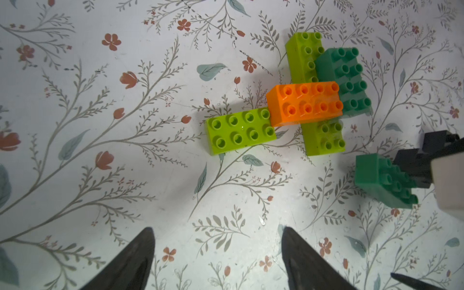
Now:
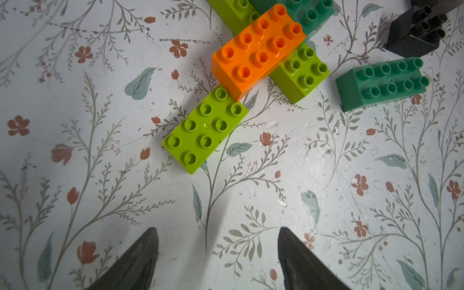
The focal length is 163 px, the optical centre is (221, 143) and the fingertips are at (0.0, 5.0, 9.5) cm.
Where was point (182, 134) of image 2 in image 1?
[224, 123]
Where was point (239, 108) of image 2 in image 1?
[272, 132]
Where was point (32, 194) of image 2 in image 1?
[91, 93]
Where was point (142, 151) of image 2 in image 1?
[185, 116]
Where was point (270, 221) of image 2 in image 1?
[246, 228]
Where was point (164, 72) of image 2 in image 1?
[230, 74]
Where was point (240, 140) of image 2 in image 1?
[257, 155]
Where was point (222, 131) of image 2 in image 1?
[252, 139]
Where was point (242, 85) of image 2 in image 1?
[285, 117]
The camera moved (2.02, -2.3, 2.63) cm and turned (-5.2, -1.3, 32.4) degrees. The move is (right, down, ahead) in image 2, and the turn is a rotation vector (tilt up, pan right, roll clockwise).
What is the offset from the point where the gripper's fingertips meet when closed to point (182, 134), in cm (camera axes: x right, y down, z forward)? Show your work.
Match in image 1: (224, 123)
Lens distortion: small
With the camera's turn undone = (224, 123) rotated by (5.2, 1.3, -32.4) degrees = (212, 109)
Disparity in x = 212 - 182 = 30 px
Pixels from centre = 212 - 221 = -9 px
Depth = (focal length * move right - pixels from centre * move ahead) / disparity = (163 * 2.02 - (-9) * 2.63) / 30 = (329.26 - (-23.67)) / 30 = 352.93 / 30 = 11.8 cm
Right of the camera = (x - centre x) * depth / focal length = (182 - 221) * 11.8 / 163 = -2.8 cm
Down from the camera = (y - centre y) * depth / focal length = (134 - 143) * 11.8 / 163 = -0.7 cm
Offset = (right, down, depth) - fingertips = (-2.8, -0.7, 11.8) - (0.0, 5.0, 9.5) = (-2.8, -5.7, 2.3) cm
Between the fingers? no
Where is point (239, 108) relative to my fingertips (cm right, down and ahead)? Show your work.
Match in image 1: (272, 132)
Lens distortion: small
With the camera's turn undone = (272, 132) rotated by (5.2, 1.3, -32.4) degrees = (258, 90)
Disparity in x = 258 - 239 = 19 px
Pixels from centre = 258 - 221 = 37 px
Depth = (focal length * move right - pixels from centre * move ahead) / disparity = (163 * 2.02 - 37 * 2.63) / 19 = (329.26 - 97.31) / 19 = 231.95 / 19 = 12.2 cm
Right of the camera = (x - centre x) * depth / focal length = (239 - 221) * 12.2 / 163 = 1.3 cm
Down from the camera = (y - centre y) * depth / focal length = (108 - 143) * 12.2 / 163 = -2.6 cm
Offset = (right, down, depth) - fingertips = (1.3, -2.6, 12.2) - (0.0, 5.0, 9.5) = (1.3, -7.6, 2.7) cm
Between the fingers? no
